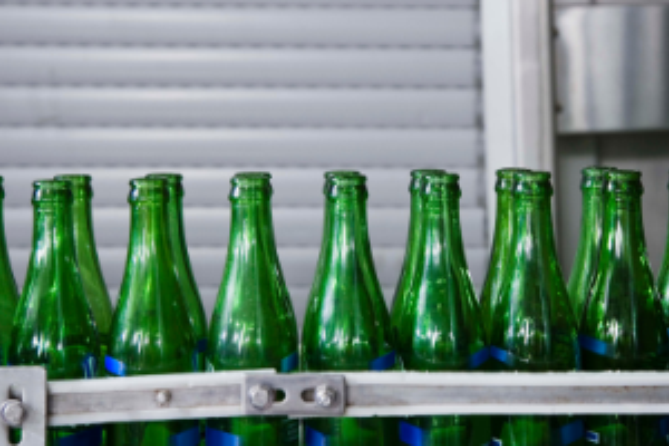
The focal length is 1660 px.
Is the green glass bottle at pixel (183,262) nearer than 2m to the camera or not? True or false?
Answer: true
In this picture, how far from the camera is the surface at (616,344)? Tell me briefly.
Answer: The camera is 1.035m from the surface at (616,344).
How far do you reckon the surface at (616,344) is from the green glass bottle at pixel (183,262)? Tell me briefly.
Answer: Somewhere around 0.290m.
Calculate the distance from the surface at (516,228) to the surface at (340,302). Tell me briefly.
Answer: I'd say 0.119m.
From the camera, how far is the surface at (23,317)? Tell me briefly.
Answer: Maybe 1.047m.
